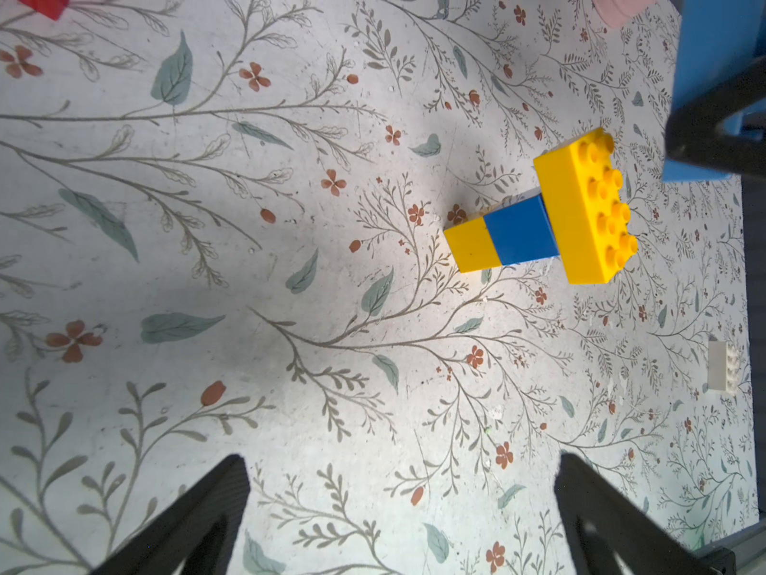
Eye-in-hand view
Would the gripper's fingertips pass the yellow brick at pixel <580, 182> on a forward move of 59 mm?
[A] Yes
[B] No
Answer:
B
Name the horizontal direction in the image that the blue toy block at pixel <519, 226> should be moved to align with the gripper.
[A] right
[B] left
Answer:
B
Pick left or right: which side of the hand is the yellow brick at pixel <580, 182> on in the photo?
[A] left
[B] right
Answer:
B
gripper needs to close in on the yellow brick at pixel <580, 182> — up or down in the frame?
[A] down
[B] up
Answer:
B
